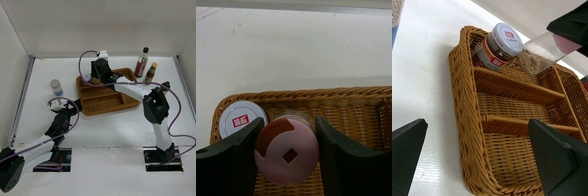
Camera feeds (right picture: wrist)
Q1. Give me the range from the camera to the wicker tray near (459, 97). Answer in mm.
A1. 282 mm

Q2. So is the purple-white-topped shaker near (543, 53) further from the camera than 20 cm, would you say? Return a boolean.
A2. True

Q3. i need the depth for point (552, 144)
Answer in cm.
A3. 9.8 cm

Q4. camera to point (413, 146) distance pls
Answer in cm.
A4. 12.2 cm

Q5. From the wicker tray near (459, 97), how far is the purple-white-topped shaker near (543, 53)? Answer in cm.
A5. 15.7 cm

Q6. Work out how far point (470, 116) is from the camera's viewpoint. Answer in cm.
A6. 22.5 cm

